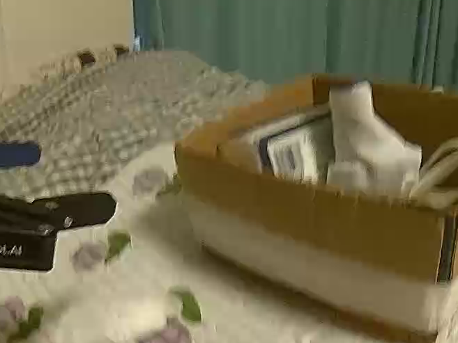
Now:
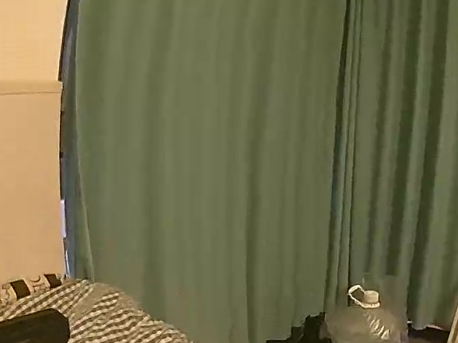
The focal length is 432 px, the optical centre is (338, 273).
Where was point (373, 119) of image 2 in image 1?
out of view
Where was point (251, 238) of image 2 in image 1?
[332, 34]
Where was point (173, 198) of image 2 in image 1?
out of view
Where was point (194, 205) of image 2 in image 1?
out of view
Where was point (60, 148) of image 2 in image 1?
out of view
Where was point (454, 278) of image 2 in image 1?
out of view
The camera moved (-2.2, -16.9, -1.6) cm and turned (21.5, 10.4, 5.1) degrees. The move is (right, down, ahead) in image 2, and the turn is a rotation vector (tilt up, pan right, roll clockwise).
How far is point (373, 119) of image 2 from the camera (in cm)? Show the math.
In image 1: out of view, so can't triangulate
Depth ≈ 214.0 cm
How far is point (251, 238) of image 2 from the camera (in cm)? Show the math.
In image 1: (332, 34)
Lens distortion: too large to triangulate
Depth ≈ 171.7 cm
